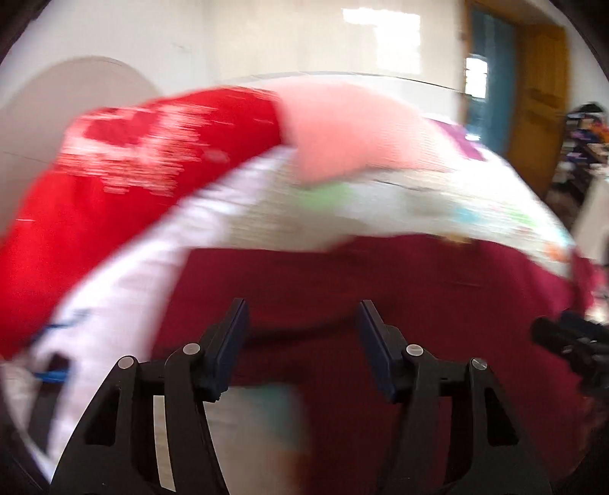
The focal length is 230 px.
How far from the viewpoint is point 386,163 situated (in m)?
0.409

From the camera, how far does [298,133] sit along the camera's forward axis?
40.0 centimetres

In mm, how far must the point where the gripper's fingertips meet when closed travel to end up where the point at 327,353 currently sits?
65

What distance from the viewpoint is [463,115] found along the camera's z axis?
1.799m

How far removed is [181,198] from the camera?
0.359 meters

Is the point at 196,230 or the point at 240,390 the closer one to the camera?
the point at 240,390

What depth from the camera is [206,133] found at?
0.367 metres

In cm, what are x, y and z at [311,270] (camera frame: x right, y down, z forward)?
(1.1, 2.3, 24.4)

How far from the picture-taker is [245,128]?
440 millimetres

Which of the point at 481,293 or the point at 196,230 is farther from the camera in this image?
the point at 196,230

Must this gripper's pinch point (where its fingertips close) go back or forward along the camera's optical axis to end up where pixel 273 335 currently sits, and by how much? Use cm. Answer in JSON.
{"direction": "forward", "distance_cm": 5.2}

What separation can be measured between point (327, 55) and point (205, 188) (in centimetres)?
170.6

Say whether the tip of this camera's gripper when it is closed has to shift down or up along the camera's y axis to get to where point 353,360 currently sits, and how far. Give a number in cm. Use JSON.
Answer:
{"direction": "down", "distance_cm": 5.2}

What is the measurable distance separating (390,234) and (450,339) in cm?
16.6

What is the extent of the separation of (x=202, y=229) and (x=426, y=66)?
1.994m

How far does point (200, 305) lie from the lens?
0.717 ft

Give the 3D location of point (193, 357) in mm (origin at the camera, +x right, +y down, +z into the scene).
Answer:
(-38, 38, 70)

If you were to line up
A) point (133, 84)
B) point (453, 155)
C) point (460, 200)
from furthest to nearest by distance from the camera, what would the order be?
point (133, 84), point (453, 155), point (460, 200)

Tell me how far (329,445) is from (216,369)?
11.4 cm

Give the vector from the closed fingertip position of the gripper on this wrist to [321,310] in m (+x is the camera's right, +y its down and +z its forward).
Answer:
(0.018, 0.020, 0.073)

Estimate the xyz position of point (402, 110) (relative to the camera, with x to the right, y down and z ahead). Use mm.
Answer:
(209, -285, 390)

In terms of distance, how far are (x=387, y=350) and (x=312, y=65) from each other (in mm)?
2003

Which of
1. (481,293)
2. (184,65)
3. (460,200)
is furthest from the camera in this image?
(184,65)

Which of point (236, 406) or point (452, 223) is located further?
point (452, 223)

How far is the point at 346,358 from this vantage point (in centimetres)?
16.7

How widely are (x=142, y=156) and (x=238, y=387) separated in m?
0.338

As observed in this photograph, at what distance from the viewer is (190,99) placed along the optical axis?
396 millimetres
